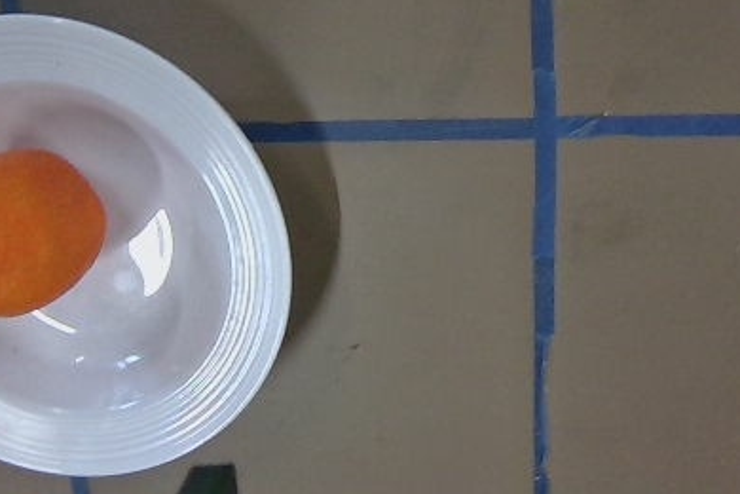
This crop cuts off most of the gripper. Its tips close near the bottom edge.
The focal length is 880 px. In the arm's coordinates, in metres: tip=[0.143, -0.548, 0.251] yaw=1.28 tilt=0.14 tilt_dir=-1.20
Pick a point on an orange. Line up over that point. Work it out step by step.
Orange: at (12, 227)
Spot straight below the gripper: (522, 191)
Error right in the image ≈ -0.208 m
Error up in the image ≈ -0.002 m
Image right, in the arm's axes = (cos(yaw), sin(yaw)) = (cos(1.28), sin(1.28)) = (0.287, 0.958)
Image up, in the arm's axes = (-sin(yaw), cos(yaw)) = (-0.958, 0.287)
Move = error right × image right + error up × image up = -0.208 × (0.287, 0.958) + (-0.002) × (-0.958, 0.287) = (-0.058, -0.200) m
Target = tip + move = (0.143, -0.548) + (-0.058, -0.200) = (0.085, -0.748) m
Length of the move = √((-0.058)² + (-0.200)²) = 0.208 m
Already lined up (within 0.02 m)? 0.208 ≥ 0.02, so no
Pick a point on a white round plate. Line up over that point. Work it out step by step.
White round plate: at (111, 380)
Spot straight below the gripper: (522, 191)
Error right in the image ≈ -0.202 m
Error up in the image ≈ -0.095 m
Image right, in the arm's axes = (cos(yaw), sin(yaw)) = (cos(1.28), sin(1.28)) = (0.287, 0.958)
Image up, in the arm's axes = (-sin(yaw), cos(yaw)) = (-0.958, 0.287)
Move = error right × image right + error up × image up = -0.202 × (0.287, 0.958) + (-0.095) × (-0.958, 0.287) = (0.033, -0.221) m
Target = tip + move = (0.143, -0.548) + (0.033, -0.221) = (0.176, -0.769) m
Length of the move = √(0.033² + (-0.221)²) = 0.223 m
Already lined up (within 0.02 m)? 0.223 ≥ 0.02, so no
